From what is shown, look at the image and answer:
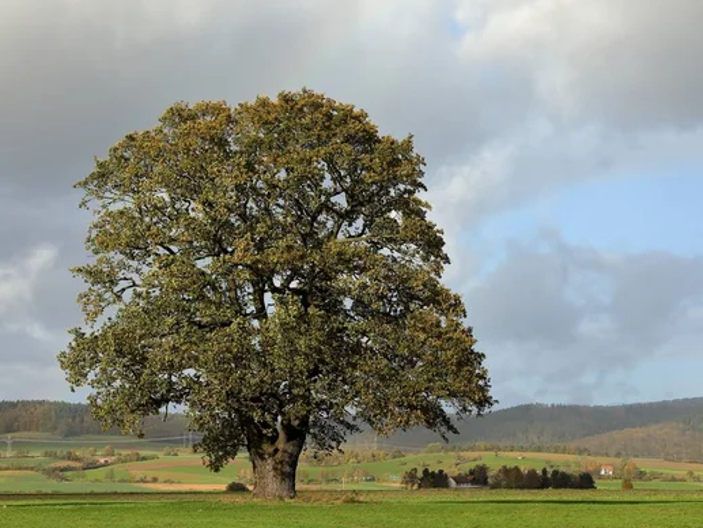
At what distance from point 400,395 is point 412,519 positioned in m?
7.57

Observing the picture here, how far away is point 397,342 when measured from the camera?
170 feet

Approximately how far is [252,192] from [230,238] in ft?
9.35

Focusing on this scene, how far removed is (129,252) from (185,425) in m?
10.3

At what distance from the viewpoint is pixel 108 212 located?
179 feet

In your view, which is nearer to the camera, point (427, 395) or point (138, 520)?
point (138, 520)

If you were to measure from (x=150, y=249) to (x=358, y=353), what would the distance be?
13.1m

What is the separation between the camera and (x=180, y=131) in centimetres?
5454

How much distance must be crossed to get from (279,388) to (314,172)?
12.0m

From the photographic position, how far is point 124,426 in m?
52.6

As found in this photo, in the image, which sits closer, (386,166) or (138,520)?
(138,520)

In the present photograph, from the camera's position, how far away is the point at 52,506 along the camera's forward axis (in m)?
54.0

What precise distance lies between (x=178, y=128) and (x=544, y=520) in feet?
96.5

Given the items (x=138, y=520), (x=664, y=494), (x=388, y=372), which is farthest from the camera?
(x=664, y=494)

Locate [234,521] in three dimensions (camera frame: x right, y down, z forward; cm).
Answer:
(-504, 1110, 4106)

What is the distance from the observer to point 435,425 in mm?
55407

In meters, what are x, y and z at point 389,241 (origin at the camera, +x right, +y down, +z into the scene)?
(2.19, -1.29, 55.13)

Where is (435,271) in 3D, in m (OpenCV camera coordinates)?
(4.84, 0.43, 55.06)

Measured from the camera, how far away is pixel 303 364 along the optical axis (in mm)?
48351

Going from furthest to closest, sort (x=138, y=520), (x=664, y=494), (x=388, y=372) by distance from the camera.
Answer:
(x=664, y=494), (x=388, y=372), (x=138, y=520)

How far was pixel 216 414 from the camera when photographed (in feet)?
169

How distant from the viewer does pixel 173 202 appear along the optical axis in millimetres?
53583
